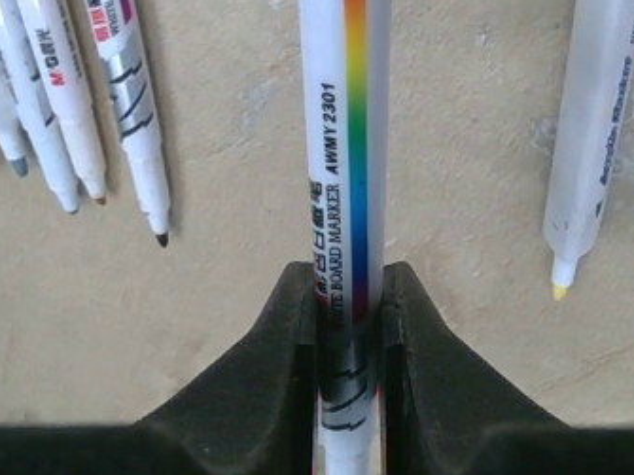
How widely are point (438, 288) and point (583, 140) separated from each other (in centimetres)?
6.8

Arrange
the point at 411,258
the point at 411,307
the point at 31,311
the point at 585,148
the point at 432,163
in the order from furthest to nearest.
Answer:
the point at 31,311
the point at 411,258
the point at 432,163
the point at 585,148
the point at 411,307

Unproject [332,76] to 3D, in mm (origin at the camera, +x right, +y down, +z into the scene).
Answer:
(2, -19, 95)

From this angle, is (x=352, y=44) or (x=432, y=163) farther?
(x=432, y=163)

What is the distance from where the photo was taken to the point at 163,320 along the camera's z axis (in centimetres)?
26.2

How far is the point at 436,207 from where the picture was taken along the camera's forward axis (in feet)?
0.661

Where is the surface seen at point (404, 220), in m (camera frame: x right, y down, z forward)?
(0.022, -0.004, 0.207)

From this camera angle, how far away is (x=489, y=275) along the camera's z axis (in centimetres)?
21.2

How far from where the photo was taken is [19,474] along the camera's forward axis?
0.035 meters

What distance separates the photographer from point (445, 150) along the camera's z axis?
18.9 centimetres

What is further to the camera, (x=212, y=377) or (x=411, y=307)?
(x=411, y=307)

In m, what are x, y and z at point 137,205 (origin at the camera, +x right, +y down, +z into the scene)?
(-0.049, -0.009, 0.229)

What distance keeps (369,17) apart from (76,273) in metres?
0.189

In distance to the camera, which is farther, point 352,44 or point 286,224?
point 286,224

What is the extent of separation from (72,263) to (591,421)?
0.535 ft

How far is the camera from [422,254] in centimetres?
21.4

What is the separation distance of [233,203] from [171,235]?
1.03 inches

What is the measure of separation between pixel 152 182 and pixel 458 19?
90mm

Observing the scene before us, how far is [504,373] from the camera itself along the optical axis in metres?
0.237

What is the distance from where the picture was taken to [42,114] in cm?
20.4

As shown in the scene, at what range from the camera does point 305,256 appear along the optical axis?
0.743 feet

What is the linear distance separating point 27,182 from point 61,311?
5.5 cm

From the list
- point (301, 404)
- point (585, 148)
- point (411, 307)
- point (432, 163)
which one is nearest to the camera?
point (301, 404)
